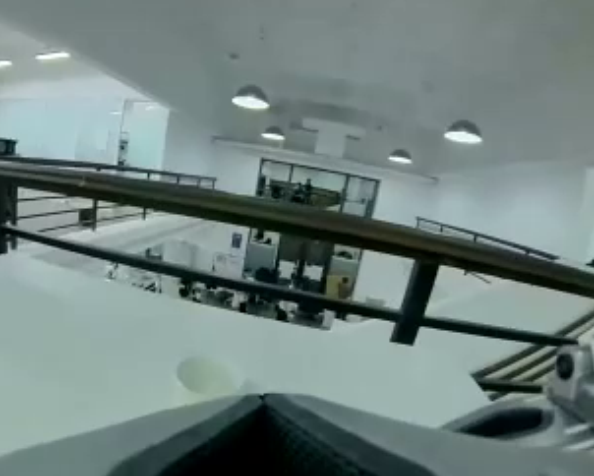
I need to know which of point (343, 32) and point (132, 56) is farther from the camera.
Between point (343, 32) and point (132, 56), the object deeper in the scene is point (343, 32).
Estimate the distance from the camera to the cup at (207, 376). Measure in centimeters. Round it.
Looking through the camera, the cup at (207, 376) is about 33 cm away.
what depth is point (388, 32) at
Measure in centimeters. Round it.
In this image, the depth of point (388, 32) is roughly 370 cm.
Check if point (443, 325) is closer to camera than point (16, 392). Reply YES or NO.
NO.
